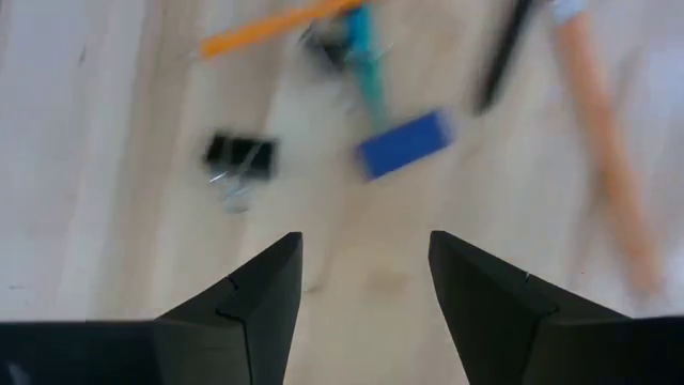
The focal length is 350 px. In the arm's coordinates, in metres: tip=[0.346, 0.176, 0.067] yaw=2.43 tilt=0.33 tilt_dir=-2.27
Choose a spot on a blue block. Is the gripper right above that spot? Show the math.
Blue block: pixel (406, 143)
Spot straight below the gripper: (360, 221)
Gap right in the image ≈ 0.023 m
Gap up in the image ≈ 0.041 m
Image right, in the arm's axes = (cos(yaw), sin(yaw)) = (cos(2.43), sin(2.43)) = (-0.757, 0.653)
Image up, in the arm's axes = (-sin(yaw), cos(yaw)) = (-0.653, -0.757)
Move = gap right × image right + gap up × image up = 0.023 × (-0.757, 0.653) + 0.041 × (-0.653, -0.757) = (-0.044, -0.016) m
Goal = tip + move = (0.346, 0.176) + (-0.044, -0.016) = (0.302, 0.160) m
Length of the move = √((-0.044)² + (-0.016)²) = 0.047 m
Lined up (within 0.02 m)? 0.047 ≥ 0.02, so no
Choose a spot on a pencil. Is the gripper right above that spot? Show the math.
Pencil: pixel (271, 26)
Spot straight below the gripper: (360, 221)
Gap right in the image ≈ -0.043 m
Gap up in the image ≈ 0.093 m
Image right, in the arm's axes = (cos(yaw), sin(yaw)) = (cos(2.43), sin(2.43)) = (-0.757, 0.653)
Image up, in the arm's axes = (-sin(yaw), cos(yaw)) = (-0.653, -0.757)
Move = gap right × image right + gap up × image up = -0.043 × (-0.757, 0.653) + 0.093 × (-0.653, -0.757) = (-0.028, -0.098) m
Goal = tip + move = (0.346, 0.176) + (-0.028, -0.098) = (0.318, 0.078) m
Length of the move = √((-0.028)² + (-0.098)²) = 0.102 m
Lined up (within 0.02 m)? 0.102 ≥ 0.02, so no
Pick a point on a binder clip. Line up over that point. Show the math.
Binder clip: pixel (237, 160)
Spot straight below the gripper: (360, 221)
Gap right in the image ≈ -0.061 m
Gap up in the image ≈ 0.031 m
Image right, in the arm's axes = (cos(yaw), sin(yaw)) = (cos(2.43), sin(2.43)) = (-0.757, 0.653)
Image up, in the arm's axes = (-sin(yaw), cos(yaw)) = (-0.653, -0.757)
Move = gap right × image right + gap up × image up = -0.061 × (-0.757, 0.653) + 0.031 × (-0.653, -0.757) = (0.026, -0.063) m
Goal = tip + move = (0.346, 0.176) + (0.026, -0.063) = (0.372, 0.113) m
Length of the move = √(0.026² + (-0.063)²) = 0.068 m
Lined up already (within 0.02 m)? 0.068 ≥ 0.02, so no
